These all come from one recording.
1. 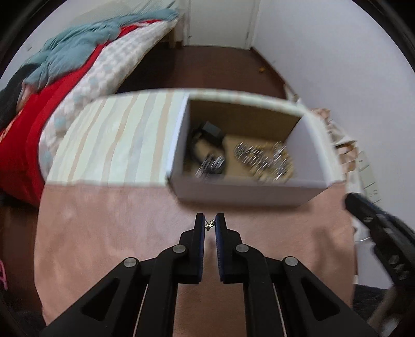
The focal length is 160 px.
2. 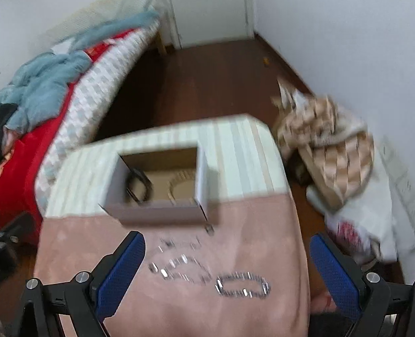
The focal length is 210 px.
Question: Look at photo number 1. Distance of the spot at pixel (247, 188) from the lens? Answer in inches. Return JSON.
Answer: {"result_in": 6.0}

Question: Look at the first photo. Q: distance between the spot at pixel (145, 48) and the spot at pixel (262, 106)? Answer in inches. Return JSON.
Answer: {"result_in": 29.3}

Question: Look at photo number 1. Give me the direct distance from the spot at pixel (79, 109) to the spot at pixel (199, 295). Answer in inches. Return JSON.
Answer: {"result_in": 17.6}

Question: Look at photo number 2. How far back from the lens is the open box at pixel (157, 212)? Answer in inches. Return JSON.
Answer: {"result_in": 12.8}

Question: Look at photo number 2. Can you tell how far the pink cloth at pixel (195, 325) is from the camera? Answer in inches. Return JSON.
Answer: {"result_in": 9.7}

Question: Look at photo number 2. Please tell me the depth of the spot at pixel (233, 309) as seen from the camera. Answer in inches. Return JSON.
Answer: {"result_in": 10.0}

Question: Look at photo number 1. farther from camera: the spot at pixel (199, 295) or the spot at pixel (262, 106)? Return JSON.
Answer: {"result": "spot at pixel (262, 106)"}

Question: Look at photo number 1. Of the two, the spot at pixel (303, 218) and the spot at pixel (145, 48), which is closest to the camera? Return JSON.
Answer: {"result": "spot at pixel (303, 218)"}

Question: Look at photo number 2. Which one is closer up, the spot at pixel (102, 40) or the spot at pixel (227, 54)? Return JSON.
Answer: {"result": "spot at pixel (102, 40)"}

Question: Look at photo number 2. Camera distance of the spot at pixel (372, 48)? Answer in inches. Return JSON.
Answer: {"result_in": 18.7}

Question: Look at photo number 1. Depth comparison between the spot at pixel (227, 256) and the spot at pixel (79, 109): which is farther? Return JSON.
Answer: {"result": "spot at pixel (79, 109)"}

